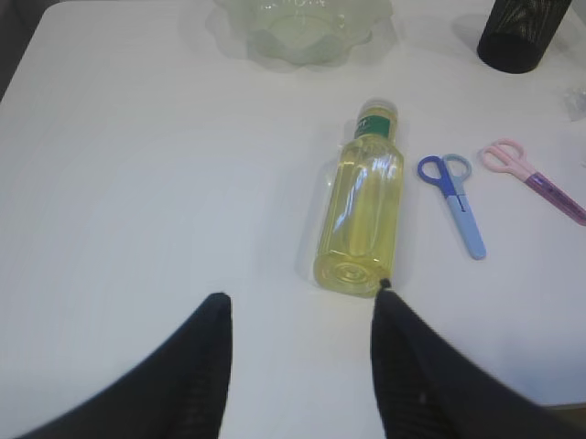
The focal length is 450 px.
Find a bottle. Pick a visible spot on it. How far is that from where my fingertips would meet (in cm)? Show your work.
Where the fingertips would meet: at (304, 336), depth ≈ 12.0 cm
Bottle: at (359, 233), depth ≈ 35.7 cm
Forward = object depth - fingertip depth = 35.7 - 12.0 = 23.7 cm
Right of the fingertips ≈ 4.9 cm
Down from the fingertips ≈ -1.2 cm
Distance = sqrt(forward^2 + right^2 + down^2) = sqrt(23.7^2 + 4.9^2 + (-1.2)^2) = 24.2 cm
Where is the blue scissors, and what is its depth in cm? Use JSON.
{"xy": [450, 183], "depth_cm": 45.0}
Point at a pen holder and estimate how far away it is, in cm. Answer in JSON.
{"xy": [522, 26], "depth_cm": 52.9}
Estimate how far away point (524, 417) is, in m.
0.067
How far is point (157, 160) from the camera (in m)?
0.470
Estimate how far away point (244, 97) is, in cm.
53.5
